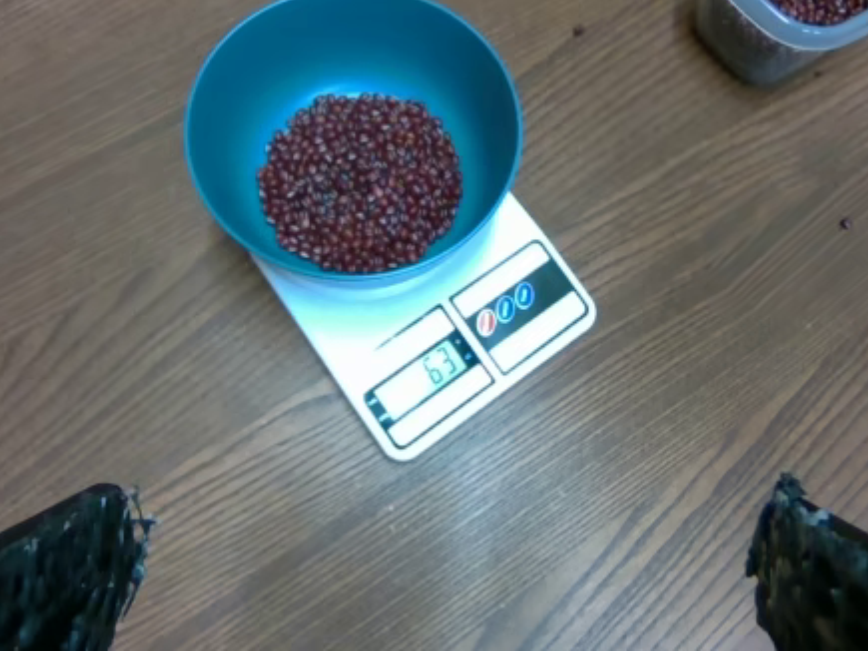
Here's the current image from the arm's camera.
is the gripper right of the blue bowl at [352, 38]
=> Yes.
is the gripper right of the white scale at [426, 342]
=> Yes.
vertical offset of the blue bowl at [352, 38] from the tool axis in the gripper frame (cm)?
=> Up by 4 cm.
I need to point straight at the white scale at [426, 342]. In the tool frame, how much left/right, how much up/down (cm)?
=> Left by 2 cm, then down by 12 cm.
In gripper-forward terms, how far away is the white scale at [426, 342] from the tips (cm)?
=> 25 cm.
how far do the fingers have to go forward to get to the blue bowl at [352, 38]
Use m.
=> 0.32 m.
